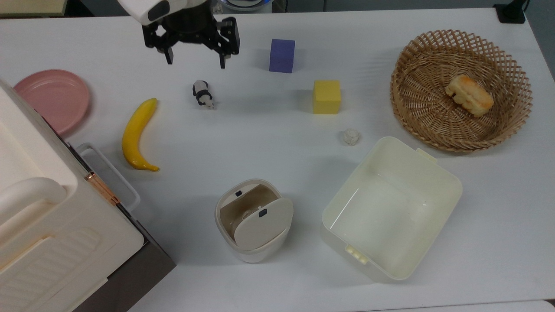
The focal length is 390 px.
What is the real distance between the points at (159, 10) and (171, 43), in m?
0.13
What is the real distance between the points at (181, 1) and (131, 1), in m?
0.06
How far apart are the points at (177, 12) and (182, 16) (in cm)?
0.9
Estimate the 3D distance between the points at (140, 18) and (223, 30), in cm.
15.2
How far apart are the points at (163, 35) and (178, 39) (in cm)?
4.7
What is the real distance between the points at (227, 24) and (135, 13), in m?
0.16
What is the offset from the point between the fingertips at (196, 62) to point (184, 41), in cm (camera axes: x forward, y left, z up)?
-6.6, 0.6, 1.7
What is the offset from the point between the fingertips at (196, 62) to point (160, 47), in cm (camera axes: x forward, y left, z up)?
-5.0, 4.9, 1.2
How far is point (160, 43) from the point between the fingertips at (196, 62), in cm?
7.3
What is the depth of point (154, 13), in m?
0.49
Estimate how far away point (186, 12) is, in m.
0.53
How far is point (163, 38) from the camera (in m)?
0.64
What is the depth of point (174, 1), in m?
0.49
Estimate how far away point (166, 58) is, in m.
0.66
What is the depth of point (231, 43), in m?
0.62
